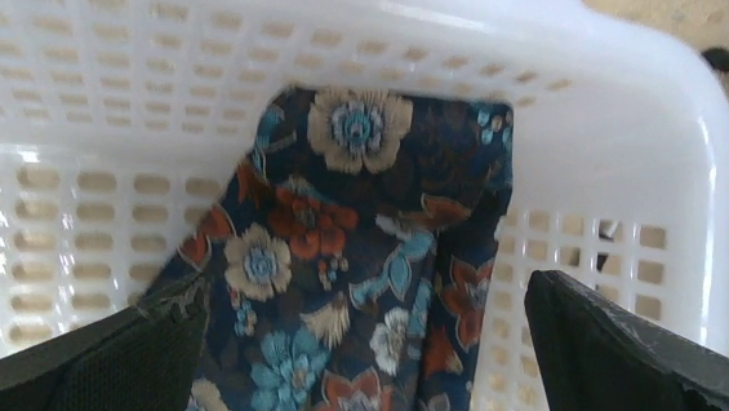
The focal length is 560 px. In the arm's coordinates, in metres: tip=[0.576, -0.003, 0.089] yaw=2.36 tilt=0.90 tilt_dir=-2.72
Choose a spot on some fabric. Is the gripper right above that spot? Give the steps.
Fabric: at (341, 244)
Where the gripper would land: (323, 260)
Error right in the image ≈ 0.006 m
Error up in the image ≈ 0.006 m
Image right, in the arm's axes = (cos(yaw), sin(yaw)) = (cos(2.36), sin(2.36)) = (-0.710, 0.704)
Image up, in the arm's axes = (-sin(yaw), cos(yaw)) = (-0.704, -0.710)
Move = error right · image right + error up · image up = 0.006 · (-0.710, 0.704) + 0.006 · (-0.704, -0.710) = (-0.008, 0.000) m
Target = tip + move = (0.576, -0.003) + (-0.008, 0.000) = (0.568, -0.003) m
Distance to move = √((-0.008)² + 0.000²) = 0.008 m
Lined up (within 0.02 m)? 0.008 < 0.02, so yes
